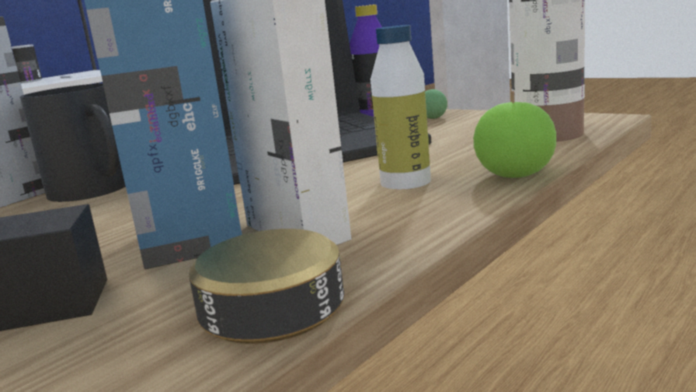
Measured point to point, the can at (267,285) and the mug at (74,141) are 40.2 cm apart.
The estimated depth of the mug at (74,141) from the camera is 62.6 cm.
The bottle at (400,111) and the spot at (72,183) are 34.6 cm apart.
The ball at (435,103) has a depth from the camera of 82.9 cm.
